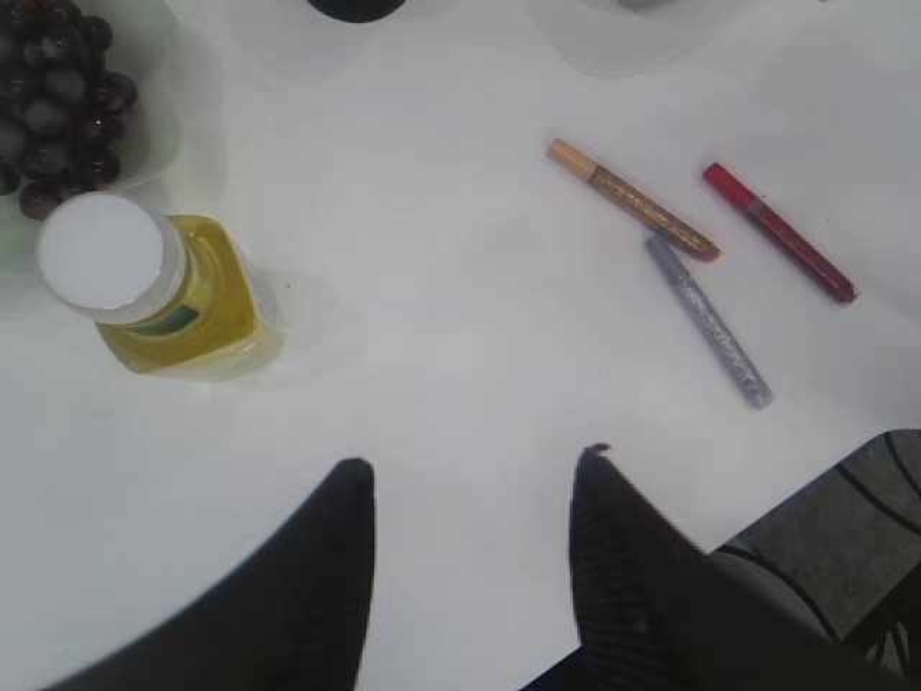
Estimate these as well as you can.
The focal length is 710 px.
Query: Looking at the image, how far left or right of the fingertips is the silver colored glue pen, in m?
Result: 0.162 m right.
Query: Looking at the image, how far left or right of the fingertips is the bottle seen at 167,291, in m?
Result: 0.099 m left.
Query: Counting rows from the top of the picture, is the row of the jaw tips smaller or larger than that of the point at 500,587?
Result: Smaller.
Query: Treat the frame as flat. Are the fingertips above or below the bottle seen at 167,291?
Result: Below.
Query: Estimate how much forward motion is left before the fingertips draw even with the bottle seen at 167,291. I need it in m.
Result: 0.118 m.
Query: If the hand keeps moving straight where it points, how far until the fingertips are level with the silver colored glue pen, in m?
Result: 0.315 m.
